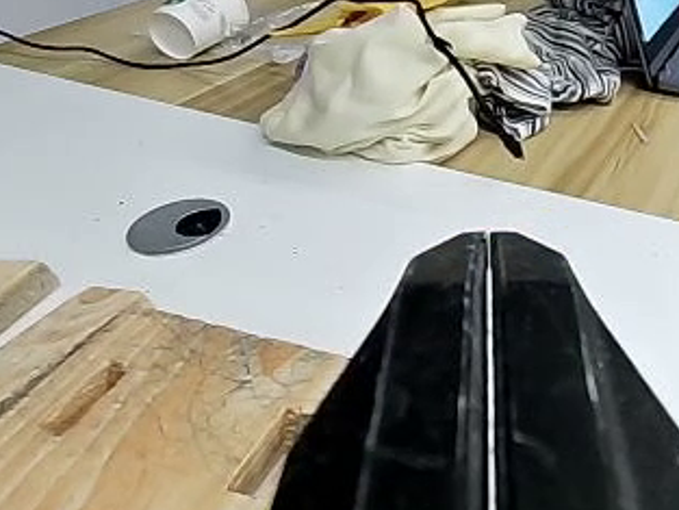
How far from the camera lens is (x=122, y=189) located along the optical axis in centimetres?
50.4

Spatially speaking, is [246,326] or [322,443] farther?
[246,326]

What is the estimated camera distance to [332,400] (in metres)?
0.070

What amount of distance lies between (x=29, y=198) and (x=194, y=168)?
10.8 cm

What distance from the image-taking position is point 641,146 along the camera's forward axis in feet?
1.554

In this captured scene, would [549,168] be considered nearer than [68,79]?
Yes

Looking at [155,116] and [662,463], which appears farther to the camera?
[155,116]

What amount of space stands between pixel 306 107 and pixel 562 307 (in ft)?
1.397

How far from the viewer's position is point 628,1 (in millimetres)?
534

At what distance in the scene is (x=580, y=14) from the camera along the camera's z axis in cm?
63.6

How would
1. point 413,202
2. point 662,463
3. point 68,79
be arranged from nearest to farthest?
1. point 662,463
2. point 413,202
3. point 68,79

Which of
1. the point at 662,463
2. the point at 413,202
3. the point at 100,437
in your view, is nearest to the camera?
the point at 662,463

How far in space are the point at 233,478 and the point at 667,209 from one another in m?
0.312

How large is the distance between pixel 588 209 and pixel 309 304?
188mm

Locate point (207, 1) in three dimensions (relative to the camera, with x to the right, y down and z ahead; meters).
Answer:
(-0.134, -0.264, 0.718)

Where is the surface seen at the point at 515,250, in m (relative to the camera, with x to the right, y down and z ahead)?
(0.022, -0.001, 0.082)

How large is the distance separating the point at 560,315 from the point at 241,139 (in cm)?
50.0

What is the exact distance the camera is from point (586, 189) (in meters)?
0.436

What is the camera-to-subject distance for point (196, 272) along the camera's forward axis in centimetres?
41.2

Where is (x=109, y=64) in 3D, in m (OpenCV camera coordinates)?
(-0.232, -0.199, 0.740)

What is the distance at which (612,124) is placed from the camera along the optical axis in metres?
0.506

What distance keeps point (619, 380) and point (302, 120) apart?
1.434 ft

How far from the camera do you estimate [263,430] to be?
27.7 centimetres
